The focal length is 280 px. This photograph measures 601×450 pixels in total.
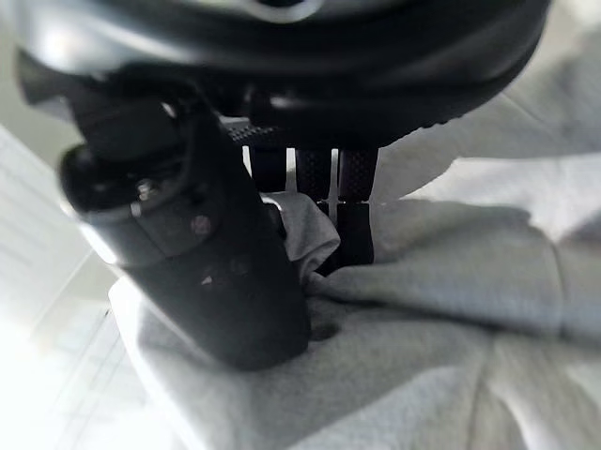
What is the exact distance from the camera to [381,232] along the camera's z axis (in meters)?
0.122

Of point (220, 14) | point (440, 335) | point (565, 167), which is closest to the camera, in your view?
point (220, 14)

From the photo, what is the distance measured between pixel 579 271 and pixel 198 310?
13.4 cm

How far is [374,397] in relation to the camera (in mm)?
81

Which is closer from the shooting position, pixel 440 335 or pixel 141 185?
pixel 141 185

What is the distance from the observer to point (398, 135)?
7.6cm

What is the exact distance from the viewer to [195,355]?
80 millimetres

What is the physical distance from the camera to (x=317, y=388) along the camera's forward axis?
83 mm

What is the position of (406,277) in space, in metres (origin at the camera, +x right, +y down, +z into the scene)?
(0.039, 0.016, 0.103)

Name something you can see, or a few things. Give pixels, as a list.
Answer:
- grey cloth (423, 310)

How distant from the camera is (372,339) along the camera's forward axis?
0.093 m

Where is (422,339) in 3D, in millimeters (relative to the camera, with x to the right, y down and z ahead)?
(41, 35, 94)

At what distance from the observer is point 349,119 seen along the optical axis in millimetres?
64

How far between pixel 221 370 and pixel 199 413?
11mm

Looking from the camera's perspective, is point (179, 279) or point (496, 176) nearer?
point (179, 279)

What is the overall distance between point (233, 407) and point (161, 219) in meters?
0.054

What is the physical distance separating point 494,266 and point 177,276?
11.1 cm

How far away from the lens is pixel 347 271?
10.2 cm
